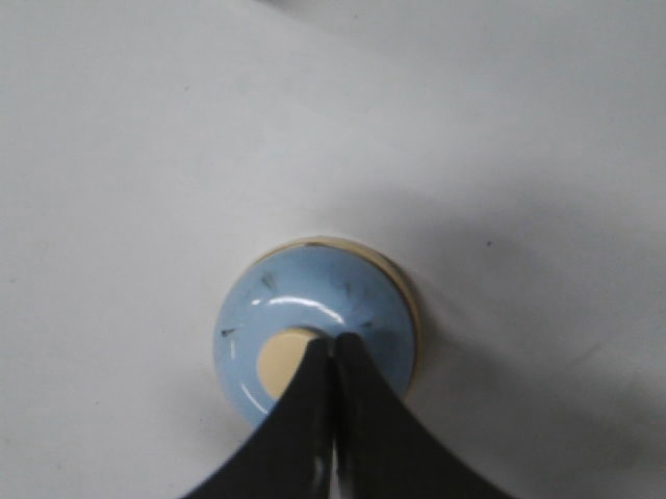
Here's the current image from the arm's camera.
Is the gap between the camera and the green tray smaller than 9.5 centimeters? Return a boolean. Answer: I can't tell, because I don't see any green tray.
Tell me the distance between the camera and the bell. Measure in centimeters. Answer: The bell is at a depth of 13.7 centimeters.
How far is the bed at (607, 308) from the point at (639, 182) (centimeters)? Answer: I can't find the bed in this picture.
